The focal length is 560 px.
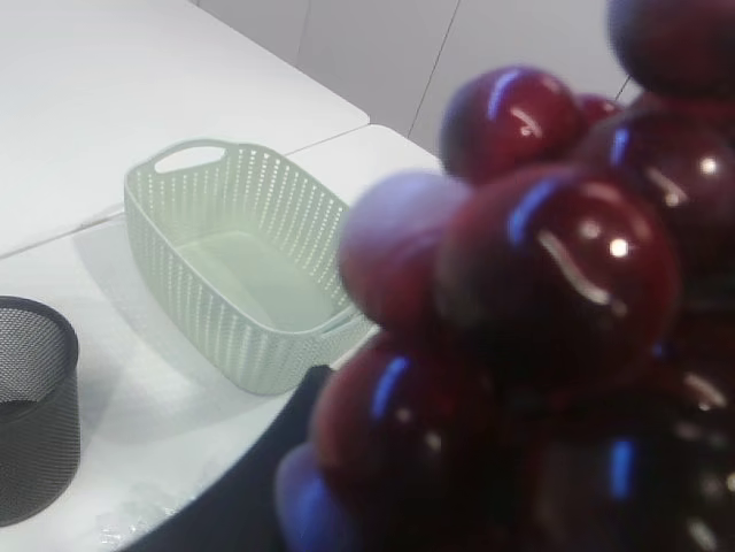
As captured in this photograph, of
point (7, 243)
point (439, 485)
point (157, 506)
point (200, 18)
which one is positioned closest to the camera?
point (439, 485)

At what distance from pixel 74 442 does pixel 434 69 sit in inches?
44.87

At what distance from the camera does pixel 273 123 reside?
0.744 m

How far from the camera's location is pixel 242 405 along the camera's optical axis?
416mm

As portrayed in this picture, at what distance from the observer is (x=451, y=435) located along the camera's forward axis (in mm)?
70

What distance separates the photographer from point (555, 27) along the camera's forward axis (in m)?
1.096

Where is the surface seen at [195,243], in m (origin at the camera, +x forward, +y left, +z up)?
(0.526, 0.160, 0.013)

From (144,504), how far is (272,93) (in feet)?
1.965

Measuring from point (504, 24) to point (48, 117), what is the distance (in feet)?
2.899

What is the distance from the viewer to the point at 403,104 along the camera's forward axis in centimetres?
136.8

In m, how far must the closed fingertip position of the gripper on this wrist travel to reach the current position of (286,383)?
0.311

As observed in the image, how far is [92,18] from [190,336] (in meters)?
0.609

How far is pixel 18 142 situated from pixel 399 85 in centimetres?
94.2

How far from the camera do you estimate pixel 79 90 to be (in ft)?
2.183

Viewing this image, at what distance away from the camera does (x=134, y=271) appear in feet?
1.583

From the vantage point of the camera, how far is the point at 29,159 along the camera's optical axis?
55.2 centimetres

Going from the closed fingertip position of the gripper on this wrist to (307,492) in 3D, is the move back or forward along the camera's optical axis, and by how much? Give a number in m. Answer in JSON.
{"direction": "back", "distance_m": 0.047}

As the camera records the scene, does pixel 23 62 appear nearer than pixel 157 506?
No

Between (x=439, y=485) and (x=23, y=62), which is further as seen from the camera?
(x=23, y=62)

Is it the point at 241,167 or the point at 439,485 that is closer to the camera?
the point at 439,485

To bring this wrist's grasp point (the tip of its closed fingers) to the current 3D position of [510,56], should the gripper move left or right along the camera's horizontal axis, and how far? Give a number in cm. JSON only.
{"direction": "right", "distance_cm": 29.1}

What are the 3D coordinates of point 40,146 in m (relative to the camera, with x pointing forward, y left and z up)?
(0.571, 0.328, 0.110)

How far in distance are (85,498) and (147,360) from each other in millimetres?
106

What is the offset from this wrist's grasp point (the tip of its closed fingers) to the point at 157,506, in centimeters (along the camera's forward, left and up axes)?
(22.6, 13.0, -12.0)

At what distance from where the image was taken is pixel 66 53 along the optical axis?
0.721 meters

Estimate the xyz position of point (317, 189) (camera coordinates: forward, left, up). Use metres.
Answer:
(0.505, 0.045, 0.061)

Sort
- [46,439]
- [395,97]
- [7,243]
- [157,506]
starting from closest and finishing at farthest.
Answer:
[46,439] → [157,506] → [7,243] → [395,97]
